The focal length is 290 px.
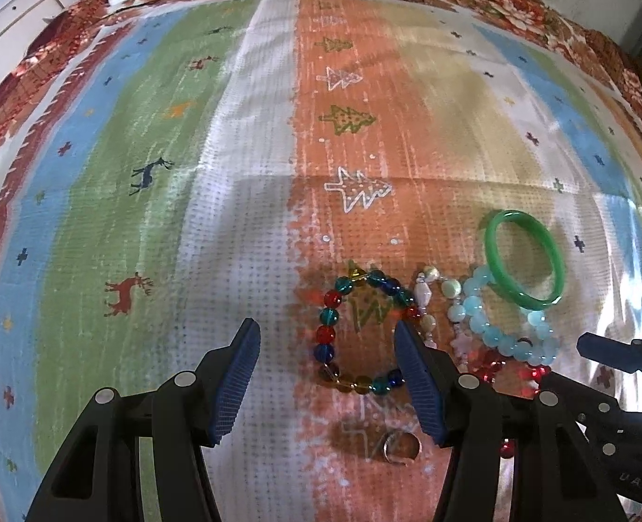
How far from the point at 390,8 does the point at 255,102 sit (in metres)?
0.338

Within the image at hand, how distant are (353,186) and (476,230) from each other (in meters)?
0.087

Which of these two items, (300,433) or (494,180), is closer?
(300,433)

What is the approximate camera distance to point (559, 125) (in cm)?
23.6

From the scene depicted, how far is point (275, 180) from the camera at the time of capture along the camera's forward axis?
17.6 cm

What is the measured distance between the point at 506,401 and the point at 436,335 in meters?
0.081

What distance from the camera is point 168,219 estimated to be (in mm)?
159

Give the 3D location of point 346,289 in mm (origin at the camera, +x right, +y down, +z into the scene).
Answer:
(13, 15, 150)

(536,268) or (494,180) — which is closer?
(536,268)

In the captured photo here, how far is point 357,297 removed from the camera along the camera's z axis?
0.497ft

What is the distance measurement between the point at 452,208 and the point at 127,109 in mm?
295

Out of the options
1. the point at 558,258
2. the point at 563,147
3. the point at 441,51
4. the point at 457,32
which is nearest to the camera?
the point at 558,258

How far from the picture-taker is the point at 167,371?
12.5 centimetres

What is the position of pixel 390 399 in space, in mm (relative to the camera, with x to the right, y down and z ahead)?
(34, 69, 131)

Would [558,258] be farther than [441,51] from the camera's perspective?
No

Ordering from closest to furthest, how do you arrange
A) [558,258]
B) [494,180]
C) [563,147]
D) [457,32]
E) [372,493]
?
1. [372,493]
2. [558,258]
3. [494,180]
4. [563,147]
5. [457,32]

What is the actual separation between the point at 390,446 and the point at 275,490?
0.061m

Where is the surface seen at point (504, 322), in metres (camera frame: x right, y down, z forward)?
(0.111, 0.038, 0.148)

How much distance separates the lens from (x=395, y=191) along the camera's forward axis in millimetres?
179

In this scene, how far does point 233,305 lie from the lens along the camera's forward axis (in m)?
0.143

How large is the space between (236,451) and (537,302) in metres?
0.190

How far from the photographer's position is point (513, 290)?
0.480 feet

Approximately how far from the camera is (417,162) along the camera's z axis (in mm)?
190
